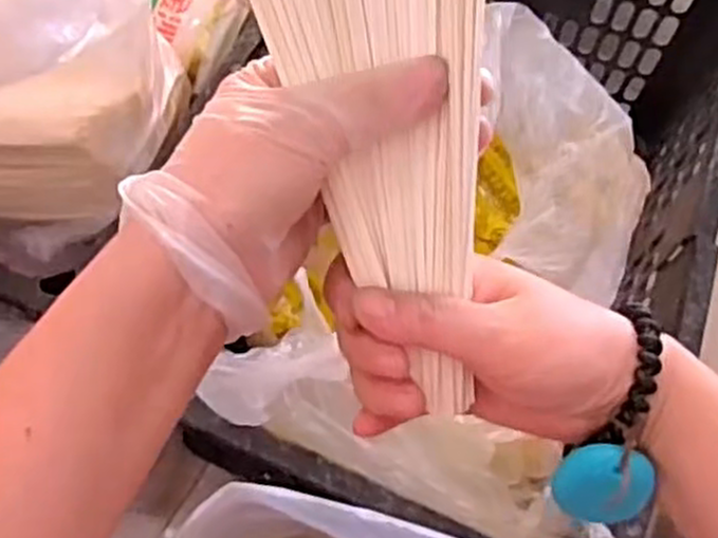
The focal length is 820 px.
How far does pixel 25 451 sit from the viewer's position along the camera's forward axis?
0.832 feet

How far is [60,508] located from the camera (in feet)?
0.862

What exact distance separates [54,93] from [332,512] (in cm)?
26.6

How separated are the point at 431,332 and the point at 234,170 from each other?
94 millimetres

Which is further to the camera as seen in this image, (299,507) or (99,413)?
(299,507)

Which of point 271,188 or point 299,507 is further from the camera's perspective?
point 299,507

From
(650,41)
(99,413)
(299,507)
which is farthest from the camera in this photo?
(650,41)

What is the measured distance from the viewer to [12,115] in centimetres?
41.4

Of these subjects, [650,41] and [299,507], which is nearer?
[299,507]

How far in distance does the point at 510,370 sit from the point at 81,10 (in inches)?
9.16

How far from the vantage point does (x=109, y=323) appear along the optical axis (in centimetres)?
26.3

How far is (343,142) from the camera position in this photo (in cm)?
27.9

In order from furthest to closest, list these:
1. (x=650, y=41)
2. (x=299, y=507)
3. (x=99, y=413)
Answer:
(x=650, y=41) > (x=299, y=507) > (x=99, y=413)

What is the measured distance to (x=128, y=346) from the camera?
26.6 centimetres

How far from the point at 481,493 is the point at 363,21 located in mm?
363

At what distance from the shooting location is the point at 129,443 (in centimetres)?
27.5

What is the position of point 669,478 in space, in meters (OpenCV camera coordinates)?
(0.117, 0.077, 0.322)

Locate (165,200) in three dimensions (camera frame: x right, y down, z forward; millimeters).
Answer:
(-63, -23, 265)

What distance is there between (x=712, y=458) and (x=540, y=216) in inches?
17.26

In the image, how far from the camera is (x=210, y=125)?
0.280m

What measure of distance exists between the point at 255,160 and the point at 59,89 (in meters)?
0.209

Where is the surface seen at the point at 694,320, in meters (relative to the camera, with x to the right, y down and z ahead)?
(0.212, 0.031, 0.527)

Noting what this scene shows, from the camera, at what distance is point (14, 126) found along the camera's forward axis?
1.381 feet
